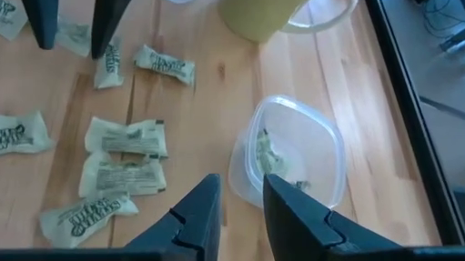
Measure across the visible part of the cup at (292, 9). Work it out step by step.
True span ≈ 13.7 cm
Edge pixels: (218, 9), (352, 9)
Span in the image = 352 − 218 = 134 px
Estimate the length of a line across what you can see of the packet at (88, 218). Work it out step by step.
True span ≈ 2.2 cm
Edge pixels: (83, 200), (93, 233)
Span in the image = √((93 − 83)² + (233 − 200)²) = 34 px
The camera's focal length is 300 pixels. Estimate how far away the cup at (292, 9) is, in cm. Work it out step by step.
Depth = focal length × true span ÷ span in the image = 300 × 13.7 ÷ 134 = 30.7 cm
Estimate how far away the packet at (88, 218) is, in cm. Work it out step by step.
Depth = focal length × true span ÷ span in the image = 300 × 2.2 ÷ 34 = 19.4 cm
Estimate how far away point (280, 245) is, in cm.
8.9
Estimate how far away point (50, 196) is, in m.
0.190
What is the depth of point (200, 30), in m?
0.310
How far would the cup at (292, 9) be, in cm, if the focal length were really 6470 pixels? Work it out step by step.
Depth = focal length × true span ÷ span in the image = 6470 × 13.7 ÷ 134 = 661.5 cm
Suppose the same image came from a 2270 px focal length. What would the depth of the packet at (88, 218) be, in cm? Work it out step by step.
Depth = focal length × true span ÷ span in the image = 2270 × 2.2 ÷ 34 = 146.9 cm
